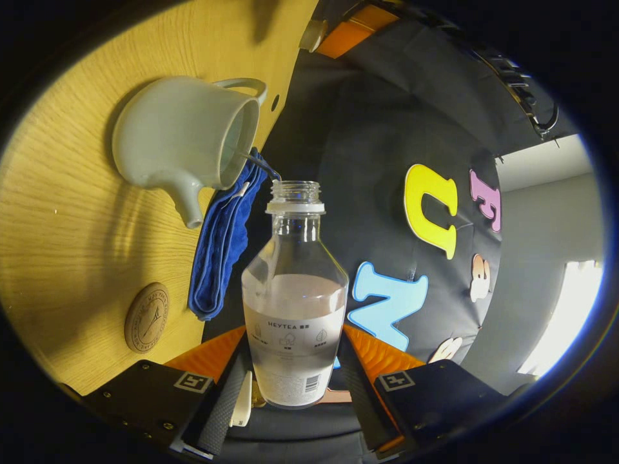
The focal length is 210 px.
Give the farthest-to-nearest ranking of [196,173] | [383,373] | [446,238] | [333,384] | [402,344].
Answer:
1. [446,238]
2. [402,344]
3. [333,384]
4. [383,373]
5. [196,173]

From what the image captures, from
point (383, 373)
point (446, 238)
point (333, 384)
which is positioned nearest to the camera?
point (383, 373)

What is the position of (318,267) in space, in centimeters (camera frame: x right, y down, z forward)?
(0.5, 2.0, 10.3)

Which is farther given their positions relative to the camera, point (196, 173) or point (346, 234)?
point (346, 234)

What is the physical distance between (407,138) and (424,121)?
11.7 cm

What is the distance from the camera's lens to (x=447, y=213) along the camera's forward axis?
0.64 m

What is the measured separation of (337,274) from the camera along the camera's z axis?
0.11 metres

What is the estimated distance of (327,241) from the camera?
514 millimetres

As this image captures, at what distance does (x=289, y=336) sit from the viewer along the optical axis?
0.294ft

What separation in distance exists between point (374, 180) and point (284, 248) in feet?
1.78

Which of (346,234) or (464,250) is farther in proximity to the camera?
(464,250)

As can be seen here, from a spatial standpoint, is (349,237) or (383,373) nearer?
(383,373)

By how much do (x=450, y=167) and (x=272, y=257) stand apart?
76.2 centimetres

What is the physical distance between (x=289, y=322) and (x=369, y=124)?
0.61 metres

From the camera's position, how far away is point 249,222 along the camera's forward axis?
0.49 m

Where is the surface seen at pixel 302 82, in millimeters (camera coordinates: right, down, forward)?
(-8, -494, 450)

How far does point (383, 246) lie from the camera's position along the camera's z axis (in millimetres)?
551

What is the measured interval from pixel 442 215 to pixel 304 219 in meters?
0.71

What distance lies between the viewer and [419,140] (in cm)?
54.1

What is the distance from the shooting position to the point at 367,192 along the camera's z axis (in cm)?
56.7

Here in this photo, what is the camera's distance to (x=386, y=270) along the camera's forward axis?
54.1cm

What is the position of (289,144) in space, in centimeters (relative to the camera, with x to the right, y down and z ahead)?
(-5.2, -27.4, 52.4)

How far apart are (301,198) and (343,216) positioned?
17.57 inches
